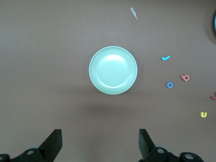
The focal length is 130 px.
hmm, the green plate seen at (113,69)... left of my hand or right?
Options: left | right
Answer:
right
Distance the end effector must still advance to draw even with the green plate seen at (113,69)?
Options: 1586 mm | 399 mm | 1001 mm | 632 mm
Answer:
399 mm
